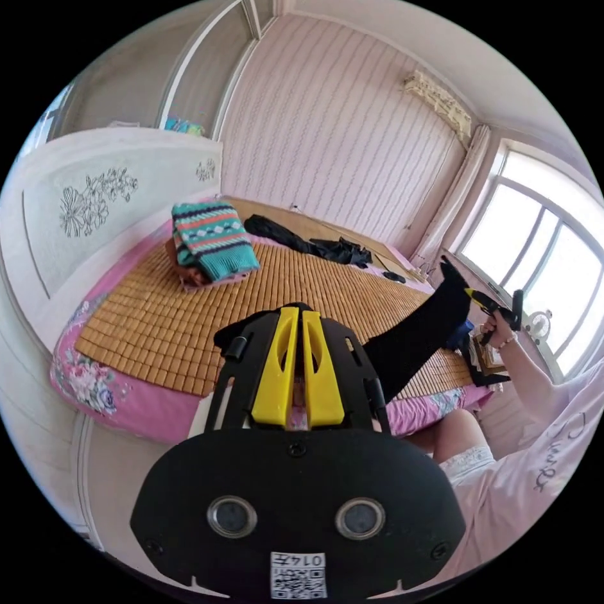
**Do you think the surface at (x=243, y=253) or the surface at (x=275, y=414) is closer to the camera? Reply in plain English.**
Looking at the surface at (x=243, y=253) and the surface at (x=275, y=414), the camera sits closer to the surface at (x=275, y=414).

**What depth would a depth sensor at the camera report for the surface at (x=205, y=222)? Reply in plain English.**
The camera depth at the surface at (x=205, y=222) is 0.494 meters.

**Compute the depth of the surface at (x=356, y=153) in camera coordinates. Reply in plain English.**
The surface at (x=356, y=153) appears at a camera distance of 1.292 meters.

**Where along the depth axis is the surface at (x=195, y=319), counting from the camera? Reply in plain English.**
The depth of the surface at (x=195, y=319) is 0.416 meters.

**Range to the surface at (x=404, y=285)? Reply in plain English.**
The image puts the surface at (x=404, y=285) at a depth of 1.134 meters.

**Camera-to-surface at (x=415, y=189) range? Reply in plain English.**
The surface at (x=415, y=189) has a depth from the camera of 1.505 meters.

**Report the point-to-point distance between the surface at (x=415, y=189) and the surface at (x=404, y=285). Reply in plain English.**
A string stretched from the surface at (x=415, y=189) to the surface at (x=404, y=285) would measure 1.290 meters.

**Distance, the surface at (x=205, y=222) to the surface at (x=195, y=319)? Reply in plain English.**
In the real scene, the surface at (x=205, y=222) and the surface at (x=195, y=319) are separated by 0.310 meters, point to point.

